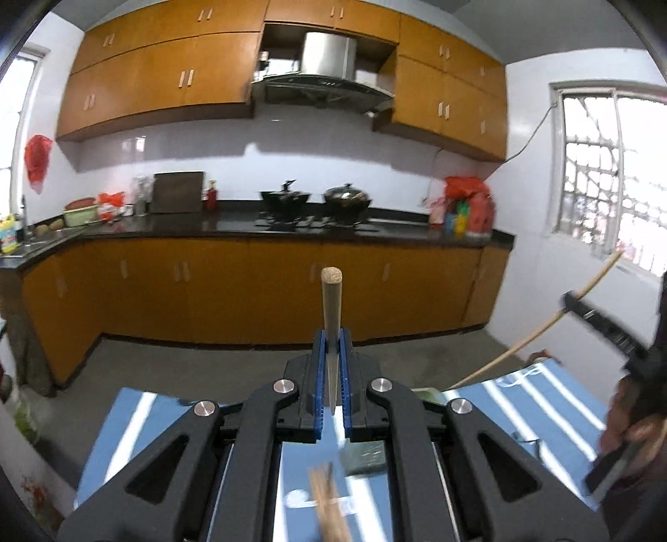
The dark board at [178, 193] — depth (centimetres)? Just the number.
153.5
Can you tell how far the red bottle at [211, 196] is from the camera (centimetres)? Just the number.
159.7
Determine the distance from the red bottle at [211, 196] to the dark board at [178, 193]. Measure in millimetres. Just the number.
267
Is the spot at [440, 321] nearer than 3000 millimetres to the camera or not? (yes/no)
yes
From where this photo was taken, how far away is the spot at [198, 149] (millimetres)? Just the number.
1512
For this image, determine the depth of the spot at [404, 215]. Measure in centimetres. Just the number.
202.0
